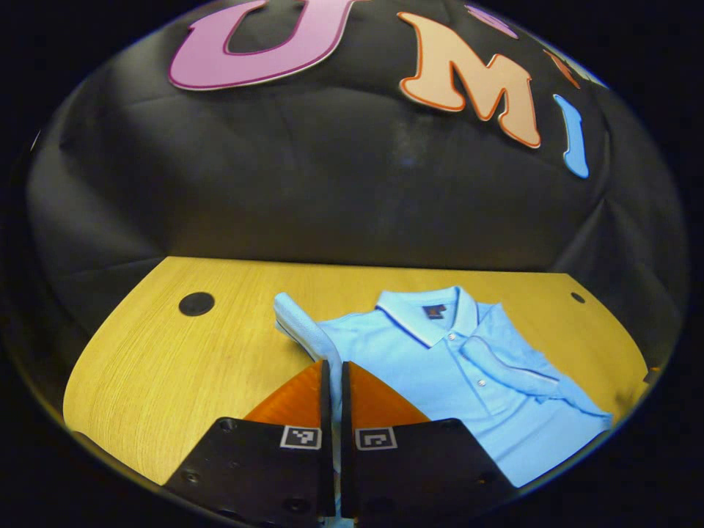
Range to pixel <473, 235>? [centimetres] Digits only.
39.6
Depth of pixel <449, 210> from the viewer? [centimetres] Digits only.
36.3
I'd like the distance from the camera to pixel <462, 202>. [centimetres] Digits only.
35.8
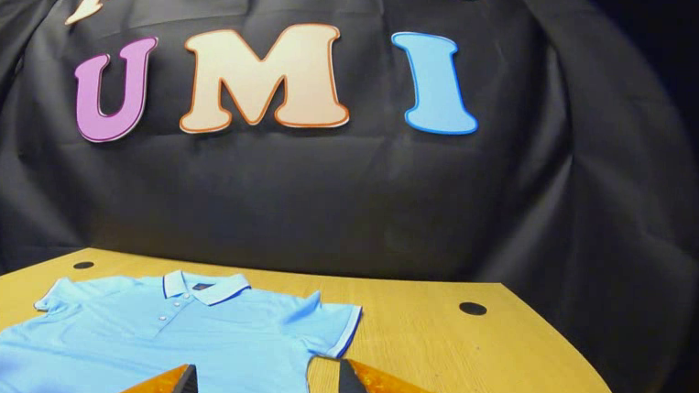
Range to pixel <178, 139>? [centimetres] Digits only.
56.1
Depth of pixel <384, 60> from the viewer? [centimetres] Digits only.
59.5
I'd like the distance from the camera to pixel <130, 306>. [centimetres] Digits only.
33.4
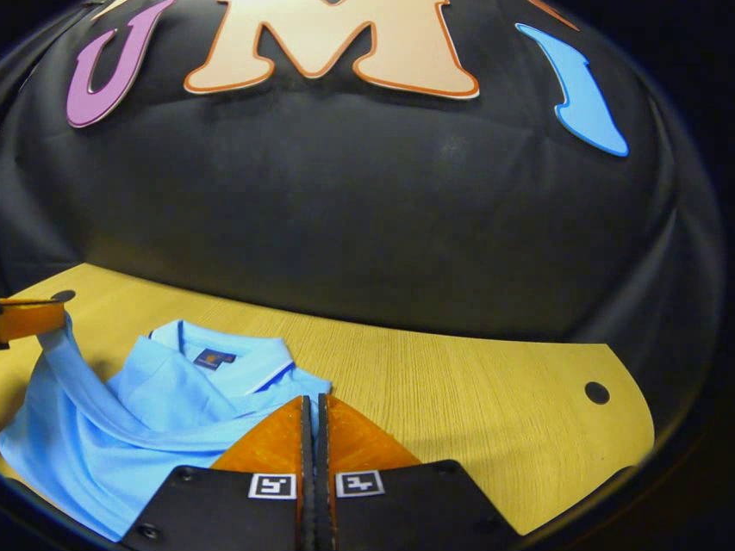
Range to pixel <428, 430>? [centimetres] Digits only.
21.6
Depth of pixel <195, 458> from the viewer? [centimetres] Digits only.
13.0
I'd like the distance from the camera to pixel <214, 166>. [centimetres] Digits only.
28.1
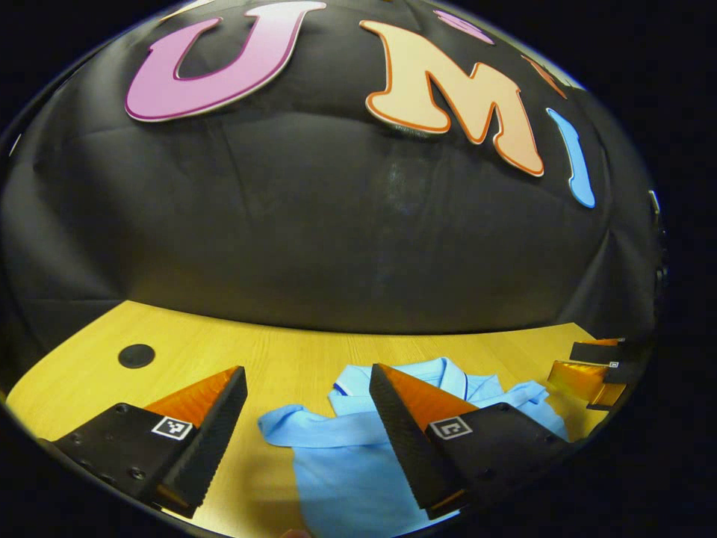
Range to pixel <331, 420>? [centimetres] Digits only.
17.6
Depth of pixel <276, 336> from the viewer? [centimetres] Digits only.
28.9
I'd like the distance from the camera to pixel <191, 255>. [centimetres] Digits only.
25.3
